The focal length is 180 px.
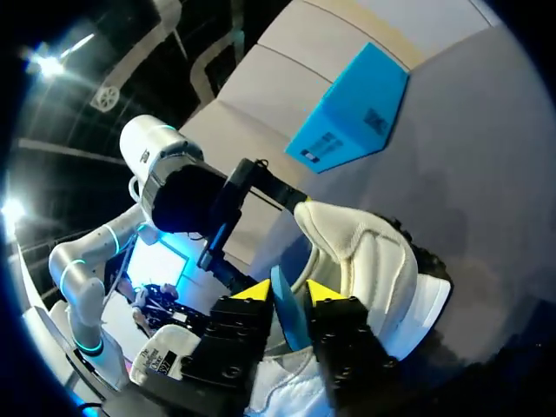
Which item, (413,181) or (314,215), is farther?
(413,181)

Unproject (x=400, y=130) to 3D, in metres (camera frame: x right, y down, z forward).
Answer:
(0.202, -0.151, 0.264)

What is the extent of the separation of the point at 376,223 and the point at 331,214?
0.030 metres

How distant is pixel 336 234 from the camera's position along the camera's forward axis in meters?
0.098

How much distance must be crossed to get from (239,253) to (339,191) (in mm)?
1604

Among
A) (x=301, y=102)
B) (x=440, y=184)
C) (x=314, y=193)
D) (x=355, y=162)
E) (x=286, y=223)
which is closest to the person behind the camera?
(x=440, y=184)

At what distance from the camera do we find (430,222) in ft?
0.460

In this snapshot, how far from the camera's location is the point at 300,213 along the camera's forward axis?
0.113 metres

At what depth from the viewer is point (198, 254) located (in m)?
1.744

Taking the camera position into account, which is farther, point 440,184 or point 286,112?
point 286,112

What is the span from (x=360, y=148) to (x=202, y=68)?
6603 mm

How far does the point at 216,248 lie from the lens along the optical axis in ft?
0.613

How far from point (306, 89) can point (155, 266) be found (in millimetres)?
2482

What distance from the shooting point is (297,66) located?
58.12 inches

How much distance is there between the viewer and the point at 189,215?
15.8cm

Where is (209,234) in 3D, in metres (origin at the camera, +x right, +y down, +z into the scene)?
(-0.087, 0.023, 0.185)

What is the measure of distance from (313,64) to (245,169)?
79.53 inches

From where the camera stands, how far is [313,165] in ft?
1.923

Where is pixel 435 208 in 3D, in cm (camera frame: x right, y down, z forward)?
(14.6, -0.5, 14.1)

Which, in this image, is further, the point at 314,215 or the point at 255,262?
the point at 255,262

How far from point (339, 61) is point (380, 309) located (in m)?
2.147

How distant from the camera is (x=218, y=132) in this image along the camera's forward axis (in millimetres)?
1538

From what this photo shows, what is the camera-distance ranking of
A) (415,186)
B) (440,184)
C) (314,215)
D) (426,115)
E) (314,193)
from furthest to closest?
(314,193) > (426,115) > (415,186) > (440,184) > (314,215)
